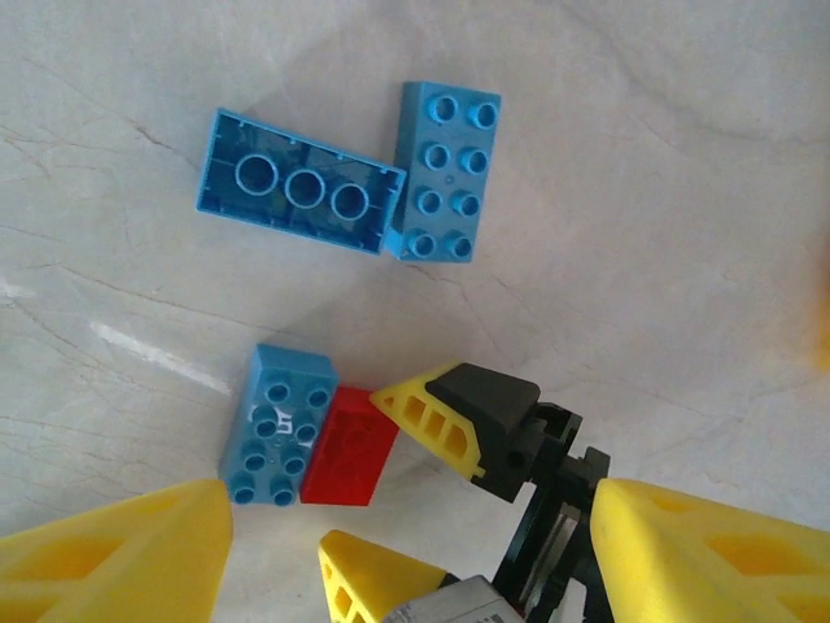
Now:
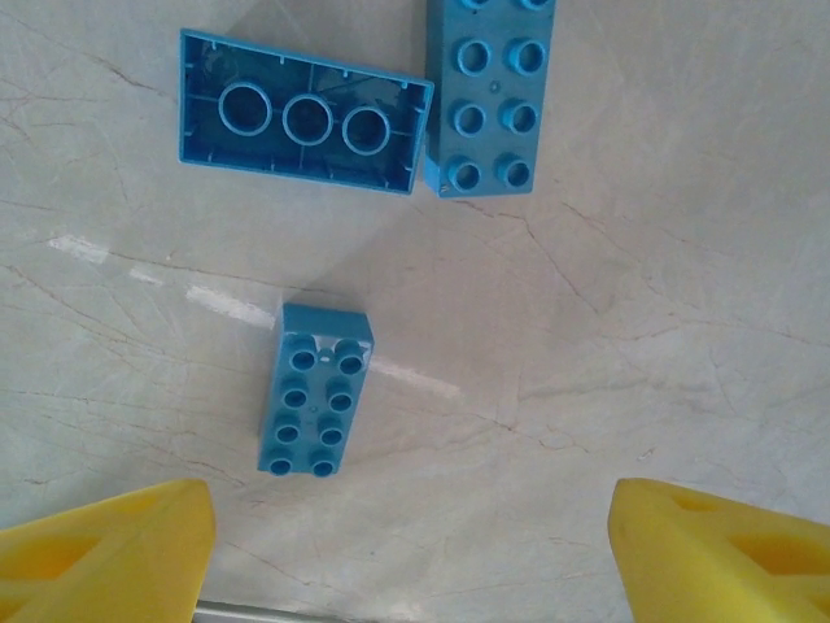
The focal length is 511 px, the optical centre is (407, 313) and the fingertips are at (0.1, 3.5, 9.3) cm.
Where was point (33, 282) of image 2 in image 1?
[18, 304]
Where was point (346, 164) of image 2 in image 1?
[325, 226]
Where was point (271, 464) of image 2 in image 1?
[236, 492]
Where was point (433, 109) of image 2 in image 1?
[403, 191]
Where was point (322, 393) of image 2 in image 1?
[290, 424]
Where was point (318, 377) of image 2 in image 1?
[288, 408]
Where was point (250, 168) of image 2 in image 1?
[254, 221]
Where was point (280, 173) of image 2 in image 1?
[277, 227]
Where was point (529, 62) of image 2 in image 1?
[477, 165]
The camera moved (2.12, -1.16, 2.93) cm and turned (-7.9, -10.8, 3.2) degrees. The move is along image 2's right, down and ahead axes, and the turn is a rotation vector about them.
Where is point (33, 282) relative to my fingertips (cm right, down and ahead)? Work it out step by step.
Match in image 1: (18, 304)
Lens distortion: small
With the camera's turn undone = (18, 304) rotated by (7.9, 10.8, -3.2) degrees = (148, 255)
Disparity in x = 148 - 33 = 115 px
Pixels from centre = 148 - 407 = -259 px
Depth = (focal length · move right - pixels from centre · move ahead) / disparity = (511 · 2.12 - (-259) · 2.93) / 115 = (1083.32 - (-758.87)) / 115 = 1842.19 / 115 = 16.0 cm
Right of the camera ≈ -11.9 cm
Down from the camera ≈ -1.0 cm
From the fingertips = (right, down, depth) - fingertips = (-11.9, -1.0, 16.0) - (0.1, 3.5, 9.3) = (-12.0, -4.5, 6.7) cm
If I closed now, would that point be between the fingertips? no
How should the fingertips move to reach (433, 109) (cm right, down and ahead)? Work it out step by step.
Match in image 1: (403, 191)
Lens distortion: small
With the camera's turn undone = (403, 191) rotated by (7.9, 10.8, -3.2) degrees = (493, 108)
Disparity in x = 493 - 433 = 60 px
Pixels from centre = 493 - 407 = 86 px
Depth = (focal length · move right - pixels from centre · move ahead) / disparity = (511 · 2.12 - 86 · 2.93) / 60 = (1083.32 - 251.98) / 60 = 831.34 / 60 = 13.9 cm
Right of the camera = (x - centre x) · depth / focal length = (433 - 407) · 13.9 / 511 = 0.7 cm
Down from the camera = (y - centre y) · depth / focal length = (109 - 313) · 13.9 / 511 = -5.5 cm
From the fingertips = (right, down, depth) - fingertips = (0.7, -5.5, 13.9) - (0.1, 3.5, 9.3) = (0.6, -9.0, 4.6) cm
If I closed now, would that point be between the fingertips? no
